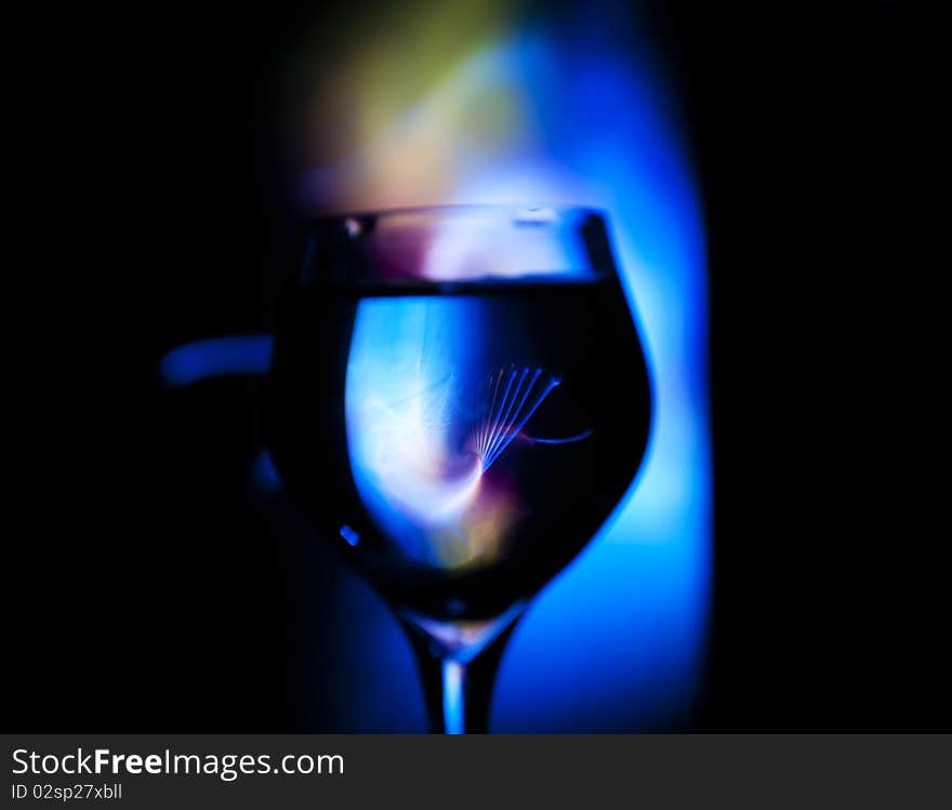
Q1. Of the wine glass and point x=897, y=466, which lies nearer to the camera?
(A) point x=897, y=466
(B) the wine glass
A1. (B)

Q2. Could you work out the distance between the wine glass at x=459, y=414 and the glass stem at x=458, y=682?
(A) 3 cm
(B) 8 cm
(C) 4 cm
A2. (B)

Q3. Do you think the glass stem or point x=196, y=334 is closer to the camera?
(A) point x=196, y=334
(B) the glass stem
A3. (B)

